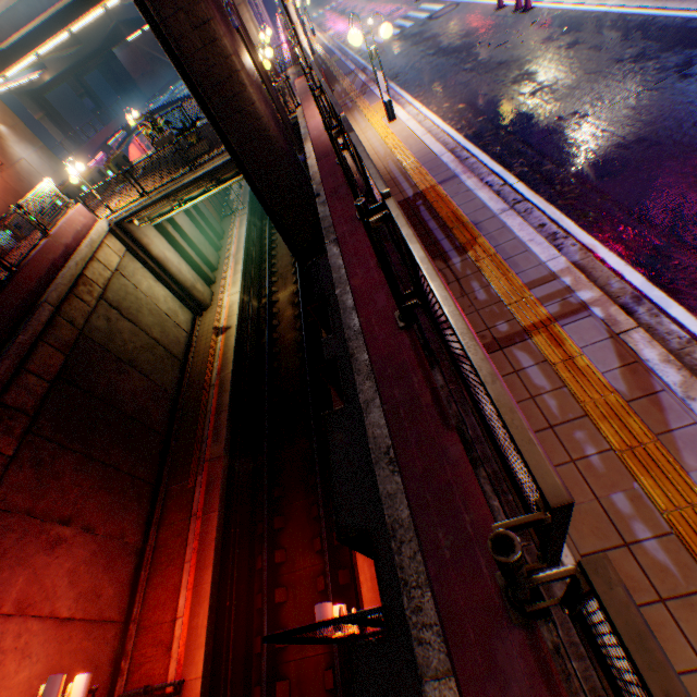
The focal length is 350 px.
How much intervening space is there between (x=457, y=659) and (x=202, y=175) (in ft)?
56.9

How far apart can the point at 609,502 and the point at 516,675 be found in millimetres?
1699

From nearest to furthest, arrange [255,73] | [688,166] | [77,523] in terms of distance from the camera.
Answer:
[688,166], [77,523], [255,73]

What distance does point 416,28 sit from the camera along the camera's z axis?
16.1m

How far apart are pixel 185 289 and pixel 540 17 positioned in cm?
1797

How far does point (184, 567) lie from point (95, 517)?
119 inches

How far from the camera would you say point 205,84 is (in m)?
9.81

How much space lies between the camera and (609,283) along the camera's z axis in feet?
13.8

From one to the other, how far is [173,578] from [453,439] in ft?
39.0

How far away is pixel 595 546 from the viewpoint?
2.67 meters

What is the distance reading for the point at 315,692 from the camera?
859 centimetres

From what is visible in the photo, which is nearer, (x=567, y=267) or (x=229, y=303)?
(x=567, y=267)

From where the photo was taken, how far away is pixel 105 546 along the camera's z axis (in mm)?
10289

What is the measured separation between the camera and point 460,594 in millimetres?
1998

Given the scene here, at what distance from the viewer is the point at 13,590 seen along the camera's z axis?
8039mm

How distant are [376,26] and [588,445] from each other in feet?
86.0

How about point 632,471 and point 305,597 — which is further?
point 305,597

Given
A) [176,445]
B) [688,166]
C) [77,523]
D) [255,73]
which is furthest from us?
[176,445]

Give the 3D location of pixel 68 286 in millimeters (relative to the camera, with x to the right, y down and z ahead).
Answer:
(-9851, -2162, 12242)

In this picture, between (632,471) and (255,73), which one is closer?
(632,471)

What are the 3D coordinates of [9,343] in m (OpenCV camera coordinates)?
(-9.85, -0.14, 10.12)

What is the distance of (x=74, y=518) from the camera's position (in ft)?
32.2

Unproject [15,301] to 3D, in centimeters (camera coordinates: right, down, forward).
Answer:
(-1026, -146, 1075)
